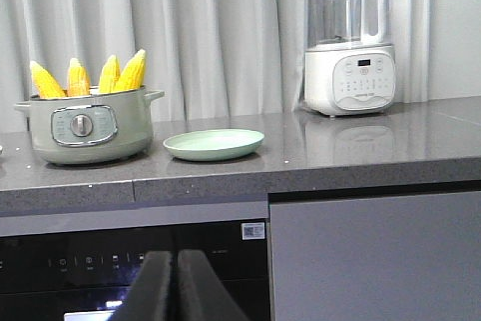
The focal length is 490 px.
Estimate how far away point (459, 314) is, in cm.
88.6
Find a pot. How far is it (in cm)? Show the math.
Location: (94, 128)
Edge pixels: (31, 134), (149, 118)
Size in the image = √((149 − 31)² + (134 − 118)²) = 119 px
Actual size ≈ 23.7 cm
Depth = focal length × actual size ÷ size in the image = 490 × 23.7 ÷ 119 = 97.6 cm
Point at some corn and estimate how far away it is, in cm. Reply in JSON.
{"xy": [48, 86], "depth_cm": 102.5}
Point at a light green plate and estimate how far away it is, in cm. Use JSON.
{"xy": [212, 139], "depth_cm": 105.6}
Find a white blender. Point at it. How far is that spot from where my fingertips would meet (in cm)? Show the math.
Where the fingertips would meet: pixel (176, 287), depth ≈ 12.0 cm
White blender: pixel (349, 56), depth ≈ 120.0 cm
Ahead = object depth − fingertip depth = 120.0 − 12.0 = 108.0 cm
Right of the fingertips ≈ 41.8 cm
Down from the fingertips ≈ -28.8 cm
Total distance = √(ahead² + right² + down²) = √(108.0² + 41.8² + (-28.8)²) = 119.3 cm
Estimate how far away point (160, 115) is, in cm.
147.5
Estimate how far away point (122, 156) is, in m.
0.97
